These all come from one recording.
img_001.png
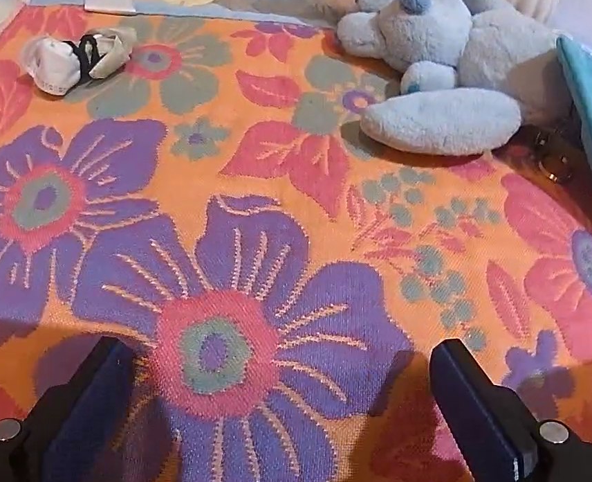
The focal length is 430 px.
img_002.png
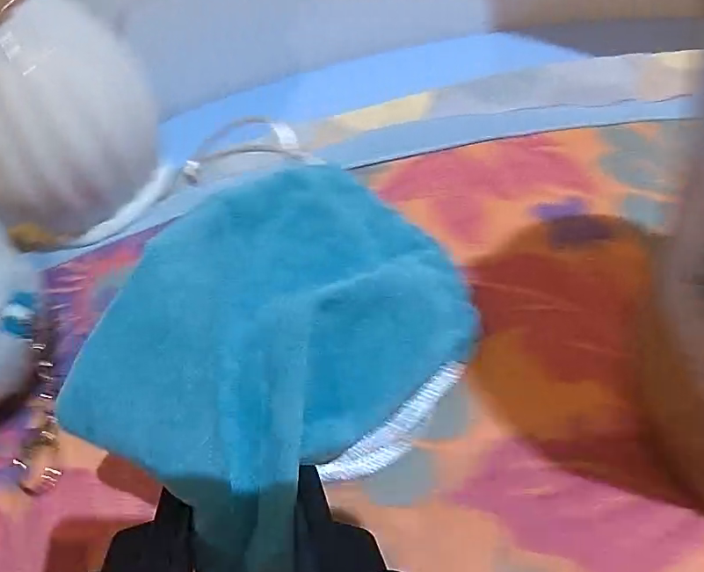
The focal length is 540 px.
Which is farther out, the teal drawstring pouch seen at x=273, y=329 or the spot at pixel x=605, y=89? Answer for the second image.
the spot at pixel x=605, y=89
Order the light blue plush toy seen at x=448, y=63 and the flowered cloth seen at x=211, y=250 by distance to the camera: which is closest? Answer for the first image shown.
the flowered cloth
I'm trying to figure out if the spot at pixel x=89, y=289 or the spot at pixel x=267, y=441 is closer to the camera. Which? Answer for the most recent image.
the spot at pixel x=267, y=441
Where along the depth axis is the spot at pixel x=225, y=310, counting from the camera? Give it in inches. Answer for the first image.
5.1 inches
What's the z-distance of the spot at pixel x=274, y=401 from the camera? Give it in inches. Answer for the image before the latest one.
4.5 inches
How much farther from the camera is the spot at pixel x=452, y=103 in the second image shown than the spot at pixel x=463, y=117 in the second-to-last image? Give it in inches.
3.3 inches
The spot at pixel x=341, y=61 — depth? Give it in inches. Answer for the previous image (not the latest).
8.7 inches
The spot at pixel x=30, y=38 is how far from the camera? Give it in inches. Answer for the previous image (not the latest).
8.0 inches
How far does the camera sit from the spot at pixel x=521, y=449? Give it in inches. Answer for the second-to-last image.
2.7 inches
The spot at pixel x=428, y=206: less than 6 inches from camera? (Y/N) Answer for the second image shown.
N
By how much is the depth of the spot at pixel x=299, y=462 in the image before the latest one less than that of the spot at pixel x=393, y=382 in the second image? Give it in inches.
0.8 inches
